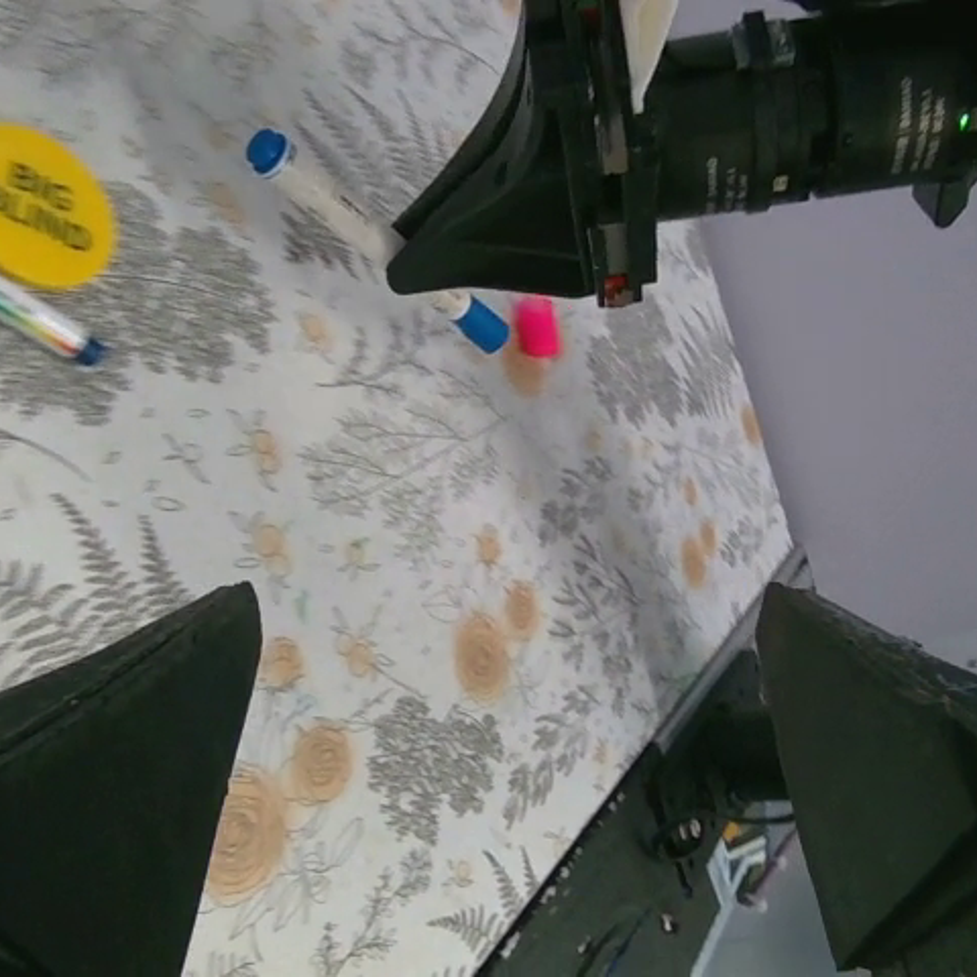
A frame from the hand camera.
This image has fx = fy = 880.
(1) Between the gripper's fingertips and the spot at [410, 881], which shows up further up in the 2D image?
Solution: In the 2D image, the gripper's fingertips appear further up.
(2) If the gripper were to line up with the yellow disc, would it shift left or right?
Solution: Left for the yellow disc.
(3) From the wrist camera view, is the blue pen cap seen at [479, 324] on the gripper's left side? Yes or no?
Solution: yes
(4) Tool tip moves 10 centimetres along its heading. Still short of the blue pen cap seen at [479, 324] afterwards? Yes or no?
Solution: yes
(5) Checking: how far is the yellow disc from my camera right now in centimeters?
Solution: 25.9 centimetres.
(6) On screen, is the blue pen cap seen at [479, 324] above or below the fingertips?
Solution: The blue pen cap seen at [479, 324] appears above the fingertips in the photo.
